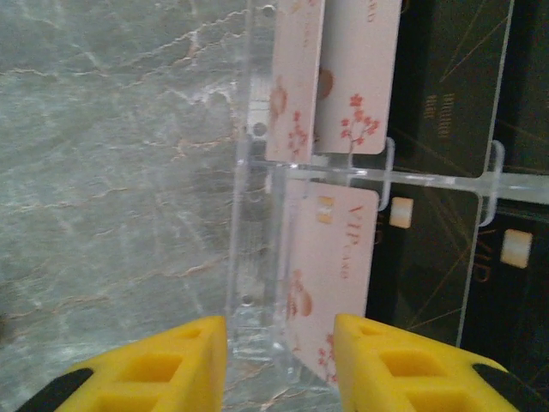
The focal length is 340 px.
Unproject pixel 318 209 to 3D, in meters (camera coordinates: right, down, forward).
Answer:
(0.018, 0.003, 0.150)

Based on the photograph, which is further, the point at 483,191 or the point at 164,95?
the point at 164,95

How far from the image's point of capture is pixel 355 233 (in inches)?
5.26

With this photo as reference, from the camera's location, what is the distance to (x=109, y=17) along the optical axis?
0.172m

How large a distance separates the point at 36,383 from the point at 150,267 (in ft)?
0.314

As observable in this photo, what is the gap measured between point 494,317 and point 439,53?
9.2 cm

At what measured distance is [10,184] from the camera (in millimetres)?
178

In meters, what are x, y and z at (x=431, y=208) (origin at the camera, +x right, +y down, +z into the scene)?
(0.054, 0.002, 0.118)

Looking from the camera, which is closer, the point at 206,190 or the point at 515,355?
the point at 515,355

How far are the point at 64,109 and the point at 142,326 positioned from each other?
0.419ft

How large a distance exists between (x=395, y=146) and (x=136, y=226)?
0.465ft

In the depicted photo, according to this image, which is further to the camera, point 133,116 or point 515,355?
point 133,116

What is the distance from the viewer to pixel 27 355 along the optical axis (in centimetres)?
19.1

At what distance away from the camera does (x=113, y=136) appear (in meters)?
0.180

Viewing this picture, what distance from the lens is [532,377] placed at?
10.4 cm

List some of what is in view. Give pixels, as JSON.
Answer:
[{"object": "clear rack", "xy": [253, 172]}]

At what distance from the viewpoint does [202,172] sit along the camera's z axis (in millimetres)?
187

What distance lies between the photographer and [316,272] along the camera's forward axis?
0.499ft
